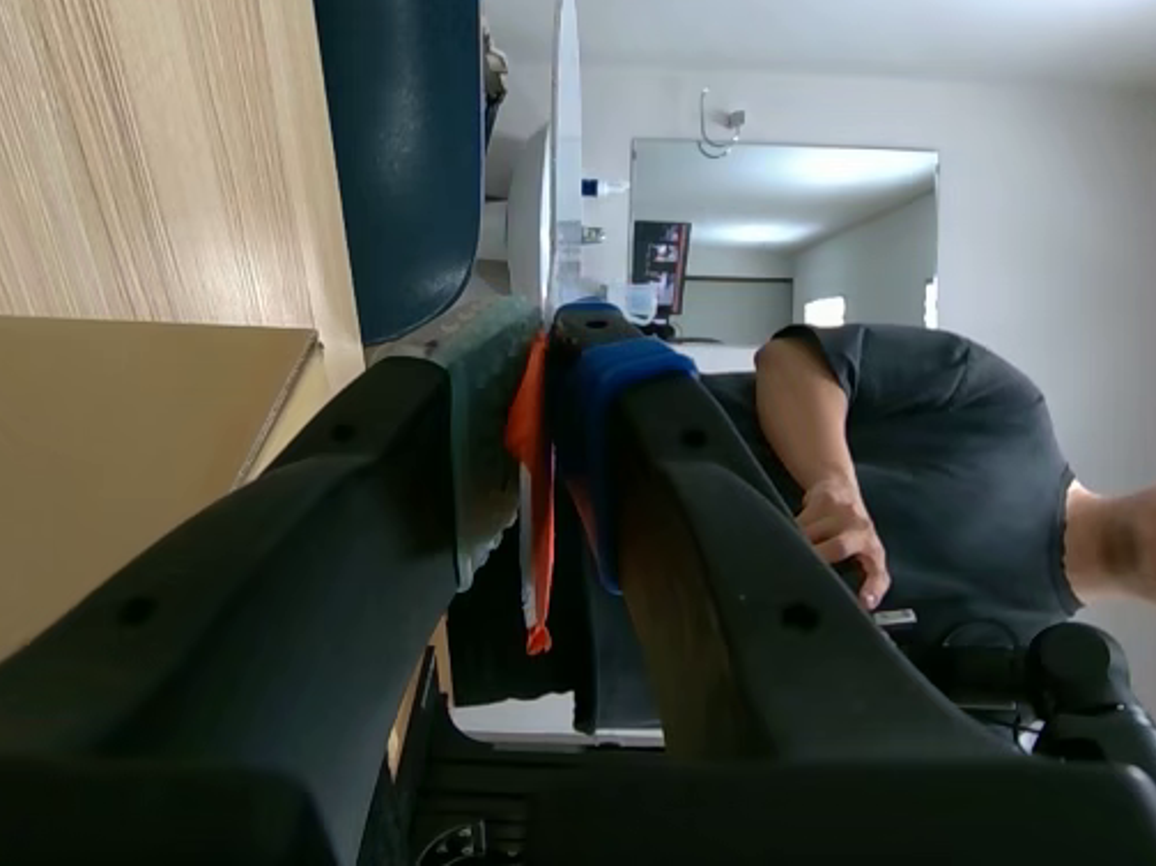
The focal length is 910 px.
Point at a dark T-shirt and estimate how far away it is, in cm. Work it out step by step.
Pixel: (964, 469)
Opposite edges: (897, 328), (1009, 629)
Size in the image = sqrt((1009 - 897)^2 + (629 - 328)^2) = 321 px
Real size: about 35.3 cm
Depth = focal length * real size / size in the image = 910 * 35.3 / 321 = 100.1 cm
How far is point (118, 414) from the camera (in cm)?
18.6
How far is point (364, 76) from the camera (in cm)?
54.2
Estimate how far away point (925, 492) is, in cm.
99.2
